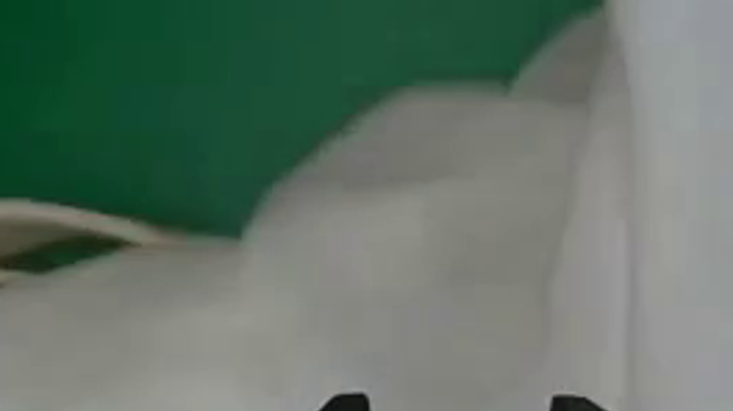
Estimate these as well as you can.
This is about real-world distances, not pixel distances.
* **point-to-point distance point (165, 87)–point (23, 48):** 4 centimetres
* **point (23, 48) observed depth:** 23 centimetres
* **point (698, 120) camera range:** 19 centimetres
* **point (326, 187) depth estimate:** 21 centimetres
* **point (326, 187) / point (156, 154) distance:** 4 centimetres
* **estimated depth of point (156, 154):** 22 centimetres
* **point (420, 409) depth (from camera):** 20 centimetres
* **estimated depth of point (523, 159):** 21 centimetres
